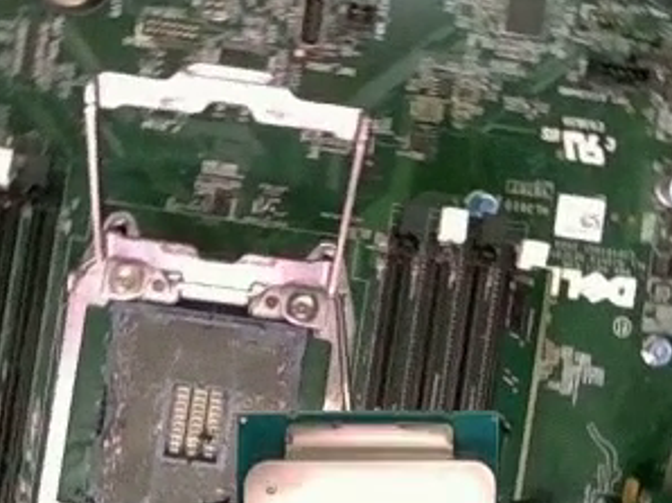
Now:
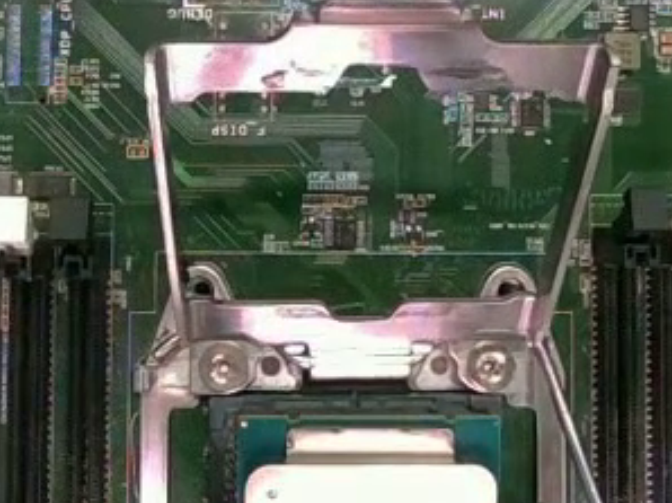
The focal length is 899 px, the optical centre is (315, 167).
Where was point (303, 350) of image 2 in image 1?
[179, 277]
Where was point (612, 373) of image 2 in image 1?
[387, 325]
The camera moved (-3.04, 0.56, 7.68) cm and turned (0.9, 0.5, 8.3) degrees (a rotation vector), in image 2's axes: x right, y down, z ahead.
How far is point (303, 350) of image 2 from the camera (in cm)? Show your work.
Same point in image 1: (179, 277)
Lens distortion: small
With the camera's turn undone = (179, 277) rotated by (-0.9, -0.5, -8.3) degrees = (189, 311)
Disparity in x = 189 - 303 = -114 px
Pixels from centre = 189 - 315 = -126 px
Depth = (focal length * move right - pixels from centre * move ahead) / disparity = (899 * (-3.04) - (-126) * 7.68) / (-114) = (-2732.96 - (-967.68)) / (-114) = -1765.28 / (-114) = 15.5 cm
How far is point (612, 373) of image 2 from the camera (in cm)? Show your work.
Same point in image 1: (387, 325)
Lens distortion: small
With the camera's turn undone = (387, 325) rotated by (-0.9, -0.5, -8.3) degrees = (402, 328)
Disparity in x = 402 - 612 = -210 px
Pixels from centre = 402 - 315 = 87 px
Depth = (focal length * move right - pixels from centre * move ahead) / disparity = (899 * (-3.04) - 87 * 7.68) / (-210) = (-2732.96 - 668.16) / (-210) = -3401.12 / (-210) = 16.2 cm
